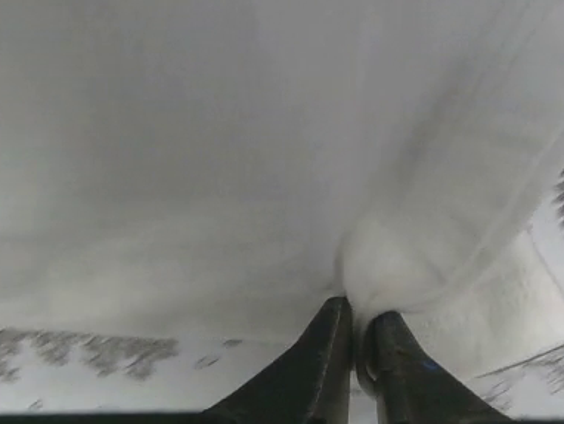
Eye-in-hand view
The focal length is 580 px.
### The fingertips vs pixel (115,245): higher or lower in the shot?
Lower.

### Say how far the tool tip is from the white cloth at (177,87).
7.2 cm.

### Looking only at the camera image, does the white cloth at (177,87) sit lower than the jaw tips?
No.

